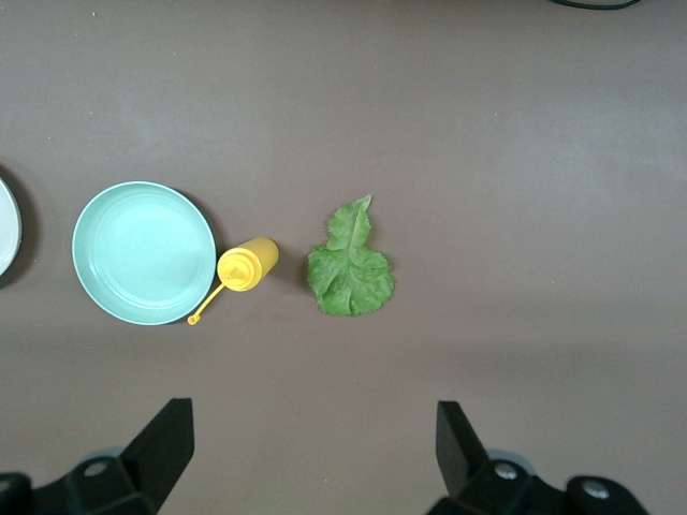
- Give the yellow squeeze bottle's location relative to the fingertip point as (x, y, z) in m; axes follow the camera with x right, y up, z backward.
= (-0.096, 0.055, -0.270)
- What would the camera-frame (x right, y up, z backward) coordinates of the leaf be, in m, if you shifted the origin to the gripper's fingertips?
= (0.018, 0.029, -0.413)
